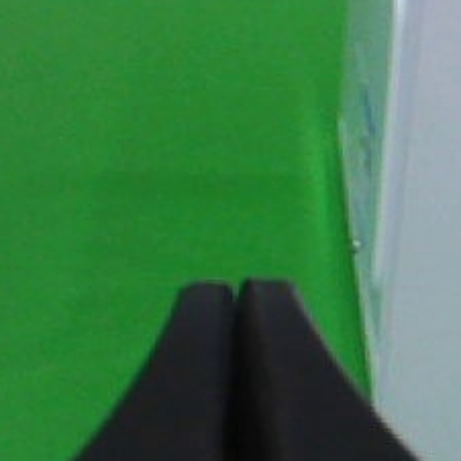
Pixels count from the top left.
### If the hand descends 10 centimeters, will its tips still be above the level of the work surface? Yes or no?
Yes.

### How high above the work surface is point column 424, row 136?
17.8 centimeters.

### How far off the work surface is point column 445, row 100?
19.3 centimeters.

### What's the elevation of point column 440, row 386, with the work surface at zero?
9.1 centimeters.

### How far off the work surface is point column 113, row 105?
0.0 centimeters.

